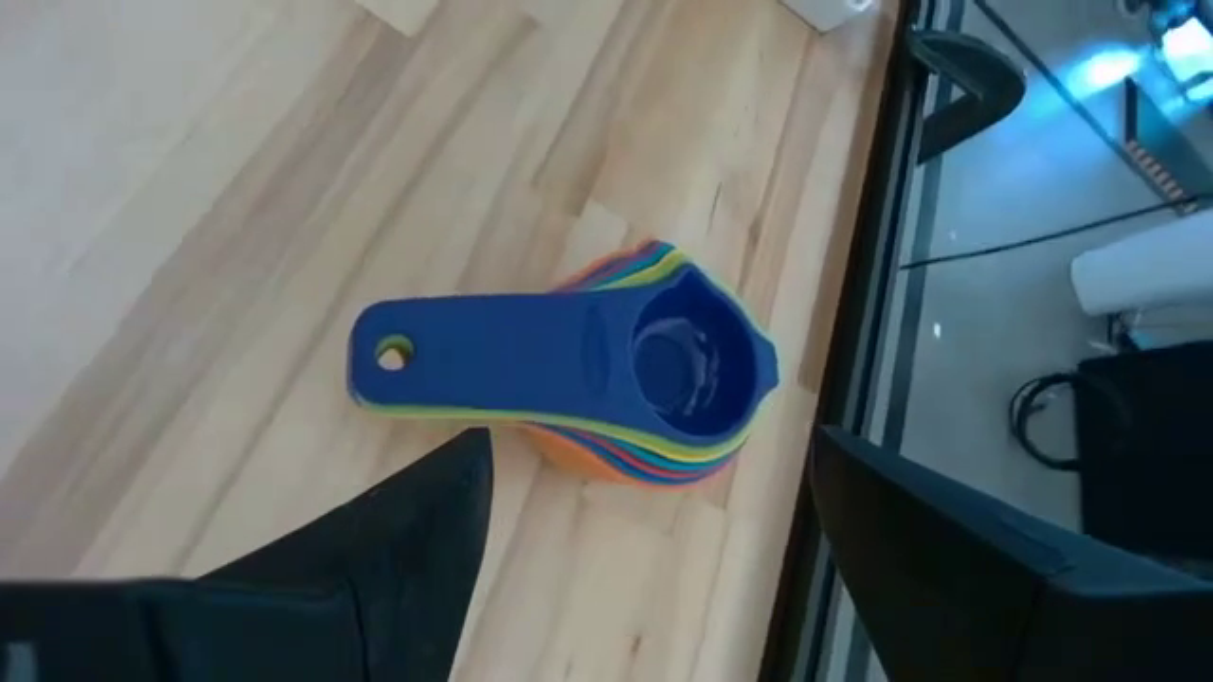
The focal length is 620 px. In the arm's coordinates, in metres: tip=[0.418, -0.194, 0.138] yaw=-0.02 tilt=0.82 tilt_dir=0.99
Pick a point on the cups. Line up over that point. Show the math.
Cups: pixel (607, 370)
Spot straight below the gripper: (441, 490)
Error right in the picture ≈ 0.025 m
Error up in the picture ≈ 0.032 m
Picture right, in the arm's axes = (cos(yaw), sin(yaw)) = (cos(-0.02), sin(-0.02)) = (1.000, -0.020)
Picture up, in the arm's axes = (-sin(yaw), cos(yaw)) = (0.020, 1.000)
Move = error right × picture right + error up × picture up = 0.025 × (1.000, -0.020) + 0.032 × (0.020, 1.000) = (0.026, 0.032) m
New position = tip + move = (0.418, -0.194) + (0.026, 0.032) = (0.444, -0.162) m
Distance to move = √(0.026² + 0.032²) = 0.041 m
Lined up to begin with (within 0.02 m)? 0.041 ≥ 0.02, so no
